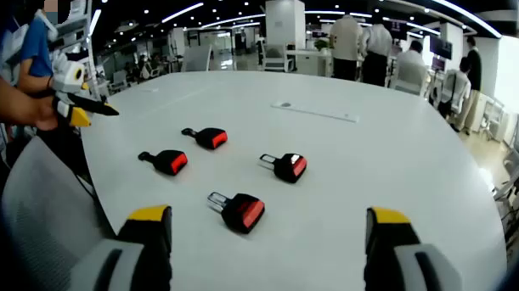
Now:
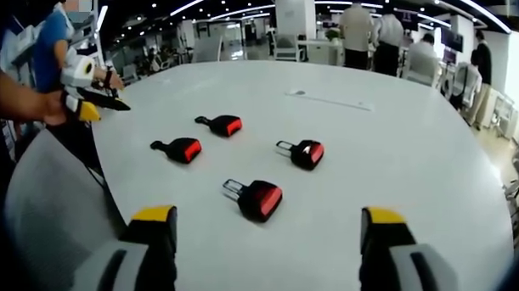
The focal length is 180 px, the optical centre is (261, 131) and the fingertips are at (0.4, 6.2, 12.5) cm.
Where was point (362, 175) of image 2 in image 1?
[346, 186]
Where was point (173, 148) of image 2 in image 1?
[160, 159]
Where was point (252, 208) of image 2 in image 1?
[235, 220]
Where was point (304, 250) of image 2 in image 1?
[287, 261]
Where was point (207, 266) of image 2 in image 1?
[194, 276]
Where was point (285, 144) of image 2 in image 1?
[269, 157]
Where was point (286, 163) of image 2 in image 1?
[269, 176]
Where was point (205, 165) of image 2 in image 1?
[191, 177]
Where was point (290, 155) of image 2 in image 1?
[273, 168]
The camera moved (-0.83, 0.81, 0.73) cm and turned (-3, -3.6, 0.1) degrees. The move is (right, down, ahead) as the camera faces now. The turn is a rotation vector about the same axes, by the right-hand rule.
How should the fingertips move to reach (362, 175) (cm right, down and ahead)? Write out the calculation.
Same point in image 1: (346, 186)
Lens distortion: too large to triangulate
Depth by eye: about 26.0 cm
Right of the camera: about 16.9 cm
Down from the camera: about 7.3 cm
Offset = (right, down, depth) - fingertips = (16.9, 7.3, 26.0) - (0.4, 6.2, 12.5) = (16.5, 1.1, 13.5) cm
Would the fingertips close on that exact spot? no
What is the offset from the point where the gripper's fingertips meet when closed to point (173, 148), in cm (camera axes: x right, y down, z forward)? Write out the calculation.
Same point in image 1: (160, 159)
Lens distortion: too large to triangulate
Depth by eye: about 32.6 cm
Right of the camera: about -17.4 cm
Down from the camera: about 3.3 cm
Offset = (right, down, depth) - fingertips = (-17.4, 3.3, 32.6) - (0.4, 6.2, 12.5) = (-17.8, -2.9, 20.1) cm
Would the fingertips close on that exact spot? no
